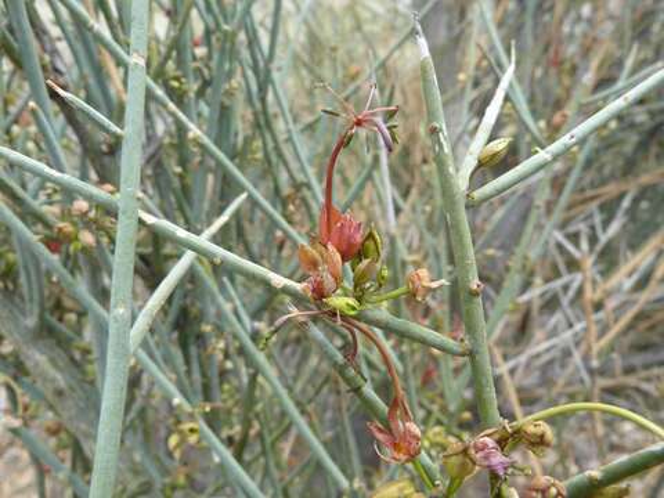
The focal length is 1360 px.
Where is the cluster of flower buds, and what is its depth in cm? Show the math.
Position in the image: (365, 278)
Edge pixels: (338, 96), (385, 458)
Size in the image = √((385 − 338)² + (458 − 96)²) = 365 px
Physical size ≈ 6.8 cm
Distance from the camera = focal length × physical size / size in the image = 1360 × 6.8 / 365 = 25.3 cm
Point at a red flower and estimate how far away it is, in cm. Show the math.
Position in the image: (397, 433)
Edge pixels: (394, 399), (401, 462)
Size in the image = √((401 − 394)² + (462 − 399)²) = 63 px
Physical size ≈ 1.2 cm
Distance from the camera = focal length × physical size / size in the image = 1360 × 1.2 / 63 = 25.9 cm
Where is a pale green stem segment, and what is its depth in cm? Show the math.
Position in the image: (459, 241)
Edge pixels: (415, 20), (493, 423)
Size in the image = √((493 − 415)² + (423 − 20)²) = 410 px
Physical size ≈ 7.6 cm
Distance from the camera = focal length × physical size / size in the image = 1360 × 7.6 / 410 = 25.2 cm
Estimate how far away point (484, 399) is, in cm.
25.4
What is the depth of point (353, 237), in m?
0.25
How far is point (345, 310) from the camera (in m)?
0.24
